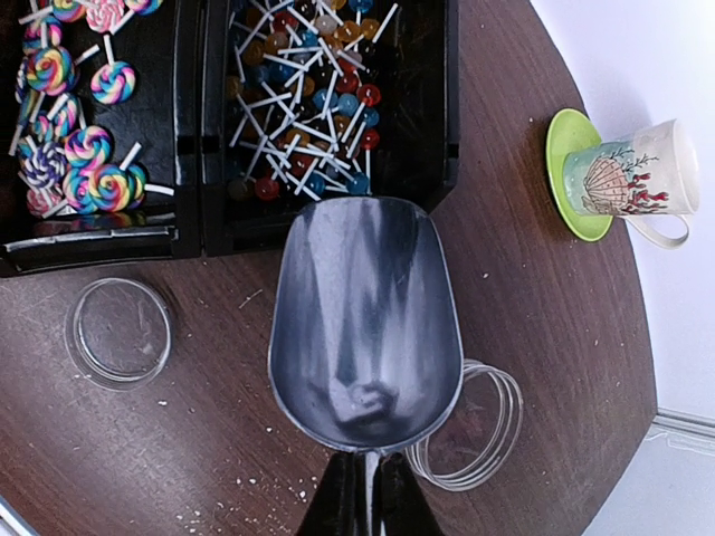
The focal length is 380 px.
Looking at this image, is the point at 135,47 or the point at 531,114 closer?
the point at 135,47

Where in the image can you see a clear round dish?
(476, 430)

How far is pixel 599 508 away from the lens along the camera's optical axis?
45.8 centimetres

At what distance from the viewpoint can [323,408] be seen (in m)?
0.11

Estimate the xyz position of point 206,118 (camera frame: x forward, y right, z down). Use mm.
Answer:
(129, -60, -56)

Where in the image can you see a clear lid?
(117, 332)

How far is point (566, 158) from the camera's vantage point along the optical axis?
368mm

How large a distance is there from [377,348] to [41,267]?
0.17 meters

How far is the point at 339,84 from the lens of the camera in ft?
0.67

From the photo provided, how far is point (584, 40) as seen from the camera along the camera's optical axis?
36.8 centimetres

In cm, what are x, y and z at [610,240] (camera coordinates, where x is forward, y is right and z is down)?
(42.4, 32.5, -3.3)

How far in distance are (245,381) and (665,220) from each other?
548mm

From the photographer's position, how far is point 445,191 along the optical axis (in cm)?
19.0

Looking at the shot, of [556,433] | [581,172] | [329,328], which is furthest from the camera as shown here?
[556,433]

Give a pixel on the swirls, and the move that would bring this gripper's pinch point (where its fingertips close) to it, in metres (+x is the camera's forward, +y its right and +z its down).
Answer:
(78,145), offset (0.063, -0.153, -0.118)

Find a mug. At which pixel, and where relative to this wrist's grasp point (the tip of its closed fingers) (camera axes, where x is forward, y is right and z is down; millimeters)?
(632, 172), offset (192, 250, -141)

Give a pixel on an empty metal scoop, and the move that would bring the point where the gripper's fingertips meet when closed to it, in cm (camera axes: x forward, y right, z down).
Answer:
[365,325], offset (3.7, -0.1, -3.4)

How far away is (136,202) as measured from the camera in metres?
0.18

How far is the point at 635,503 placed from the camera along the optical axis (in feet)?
1.54

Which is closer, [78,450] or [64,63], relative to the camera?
[64,63]

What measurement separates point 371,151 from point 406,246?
10.4 centimetres

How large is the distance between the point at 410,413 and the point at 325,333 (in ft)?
0.13
